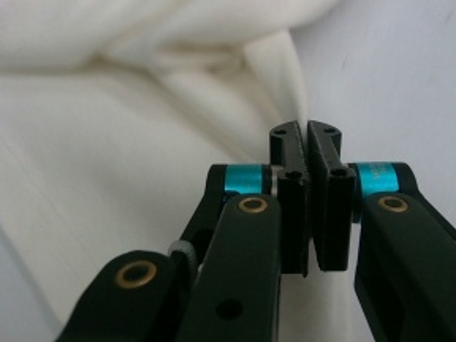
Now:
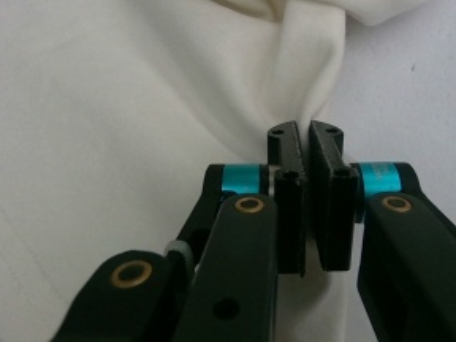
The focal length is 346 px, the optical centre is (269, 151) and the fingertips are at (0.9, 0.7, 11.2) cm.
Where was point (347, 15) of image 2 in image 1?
[291, 30]
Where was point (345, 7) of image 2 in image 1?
[287, 25]
